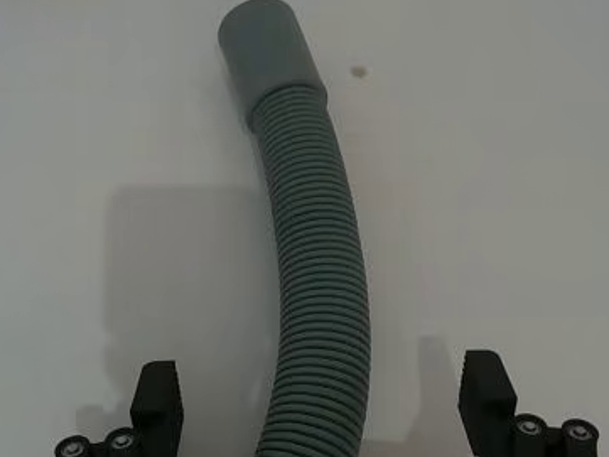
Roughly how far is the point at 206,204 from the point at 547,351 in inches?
4.70

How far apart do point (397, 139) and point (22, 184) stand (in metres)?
0.13

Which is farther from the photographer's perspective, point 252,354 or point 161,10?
point 161,10

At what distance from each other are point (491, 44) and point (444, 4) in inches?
1.05

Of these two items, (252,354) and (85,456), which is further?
(252,354)

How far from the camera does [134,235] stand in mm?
210

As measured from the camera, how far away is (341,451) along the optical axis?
15.5 cm

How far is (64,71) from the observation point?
0.786 feet

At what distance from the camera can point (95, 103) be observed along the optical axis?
0.23 m

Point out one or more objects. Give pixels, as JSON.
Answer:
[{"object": "open sleeve", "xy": [262, 49]}]

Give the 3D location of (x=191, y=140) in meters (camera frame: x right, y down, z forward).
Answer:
(-0.039, -0.030, 0.231)

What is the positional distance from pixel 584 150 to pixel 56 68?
0.20 m

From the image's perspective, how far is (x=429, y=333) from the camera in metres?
0.21

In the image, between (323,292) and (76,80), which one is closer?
(323,292)

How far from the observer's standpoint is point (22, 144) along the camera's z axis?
0.727 ft

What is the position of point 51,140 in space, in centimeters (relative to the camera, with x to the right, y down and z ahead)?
(-8.5, -2.9, 22.4)

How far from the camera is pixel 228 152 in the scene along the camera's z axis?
23.1cm

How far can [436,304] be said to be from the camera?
0.21 m
